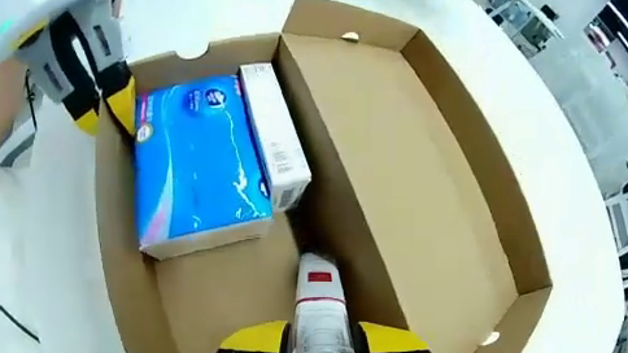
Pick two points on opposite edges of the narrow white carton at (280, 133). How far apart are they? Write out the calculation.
Actual span ≈ 2.9 cm
Endpoints: (256, 140), (295, 130)
Span in pixels = √((295 - 256)² + (140 - 130)²) = 40 px
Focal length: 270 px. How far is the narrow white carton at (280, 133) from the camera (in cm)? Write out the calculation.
Distance from the camera = focal length · actual span / span in pixels = 270 · 2.9 / 40 = 19.6 cm
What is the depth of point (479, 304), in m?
0.17
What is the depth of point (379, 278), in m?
0.15
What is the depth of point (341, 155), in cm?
16.7
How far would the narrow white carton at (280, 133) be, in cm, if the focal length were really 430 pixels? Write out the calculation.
Distance from the camera = focal length · actual span / span in pixels = 430 · 2.9 / 40 = 31.2 cm
